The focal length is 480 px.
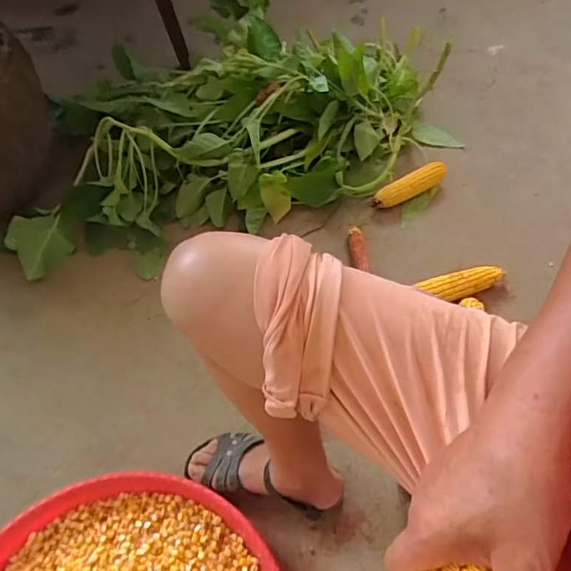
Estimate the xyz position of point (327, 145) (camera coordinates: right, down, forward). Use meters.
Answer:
(0.091, -0.298, 0.997)

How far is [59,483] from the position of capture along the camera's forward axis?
0.755m

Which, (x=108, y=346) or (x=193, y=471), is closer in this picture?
(x=193, y=471)

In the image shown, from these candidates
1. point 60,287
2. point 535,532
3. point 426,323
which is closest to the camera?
point 535,532

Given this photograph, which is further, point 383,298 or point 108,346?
point 108,346

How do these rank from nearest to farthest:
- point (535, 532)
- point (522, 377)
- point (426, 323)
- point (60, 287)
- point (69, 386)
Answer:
point (535, 532) → point (522, 377) → point (426, 323) → point (69, 386) → point (60, 287)

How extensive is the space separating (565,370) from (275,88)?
2.775 feet

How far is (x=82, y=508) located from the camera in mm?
713

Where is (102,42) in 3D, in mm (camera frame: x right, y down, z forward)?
(-512, -681, 1325)

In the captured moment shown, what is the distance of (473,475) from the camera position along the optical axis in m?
0.252

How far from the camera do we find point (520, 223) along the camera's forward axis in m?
0.996

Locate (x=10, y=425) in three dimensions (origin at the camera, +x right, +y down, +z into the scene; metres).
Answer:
(-0.451, 0.229, 0.806)

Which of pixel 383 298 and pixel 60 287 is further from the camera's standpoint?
pixel 60 287

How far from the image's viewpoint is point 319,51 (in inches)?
44.20

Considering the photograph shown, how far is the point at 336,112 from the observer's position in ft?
3.228

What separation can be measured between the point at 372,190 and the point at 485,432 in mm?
819

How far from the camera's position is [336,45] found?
1.009 meters

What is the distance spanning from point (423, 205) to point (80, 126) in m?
0.871

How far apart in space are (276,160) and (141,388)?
51.7 cm

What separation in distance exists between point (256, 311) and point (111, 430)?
1.719 feet

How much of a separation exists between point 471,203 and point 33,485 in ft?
3.185

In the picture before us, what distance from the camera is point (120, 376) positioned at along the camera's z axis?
823mm

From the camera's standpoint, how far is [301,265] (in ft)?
1.274
